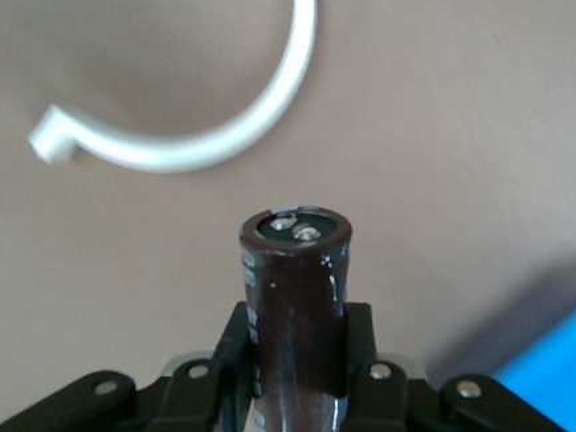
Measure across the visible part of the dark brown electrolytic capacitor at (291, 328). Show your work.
Physical span ≈ 2.4 cm
Endpoints: (250, 328), (344, 328)
Span in pixels = 344 - 250 = 94 px
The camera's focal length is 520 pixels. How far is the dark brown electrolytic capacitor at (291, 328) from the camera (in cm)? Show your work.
Depth = focal length · physical span / span in pixels = 520 · 2.4 / 94 = 13.3 cm
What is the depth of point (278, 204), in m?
0.294
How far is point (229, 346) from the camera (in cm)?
13.3
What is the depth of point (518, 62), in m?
0.269
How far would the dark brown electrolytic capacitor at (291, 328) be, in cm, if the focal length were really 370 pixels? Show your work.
Depth = focal length · physical span / span in pixels = 370 · 2.4 / 94 = 9.4 cm
